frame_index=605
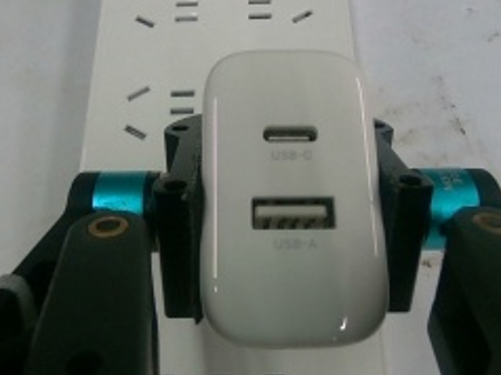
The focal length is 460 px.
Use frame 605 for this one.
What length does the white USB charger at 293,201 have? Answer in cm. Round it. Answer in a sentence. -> Tip to tip, the white USB charger at 293,201 measures about 6 cm.
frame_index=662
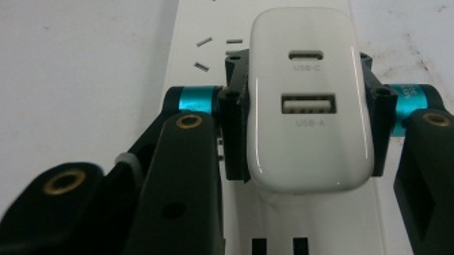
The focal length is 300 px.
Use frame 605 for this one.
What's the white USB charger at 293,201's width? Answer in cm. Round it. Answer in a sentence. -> The white USB charger at 293,201 is approximately 3 cm in width.
